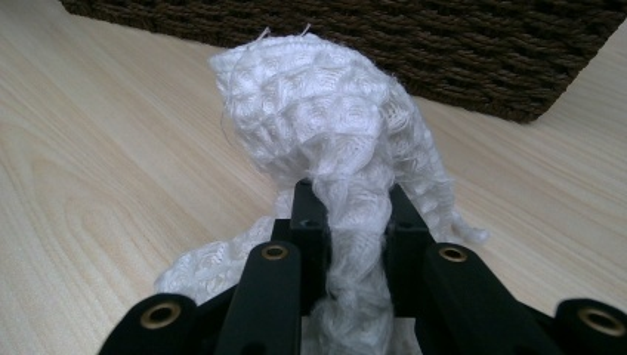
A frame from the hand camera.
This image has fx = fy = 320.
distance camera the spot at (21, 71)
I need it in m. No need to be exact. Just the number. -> 0.22
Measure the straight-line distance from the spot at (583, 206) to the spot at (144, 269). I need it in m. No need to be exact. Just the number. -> 0.23
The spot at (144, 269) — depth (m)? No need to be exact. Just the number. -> 0.15
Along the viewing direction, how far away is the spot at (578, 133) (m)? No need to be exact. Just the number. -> 0.21
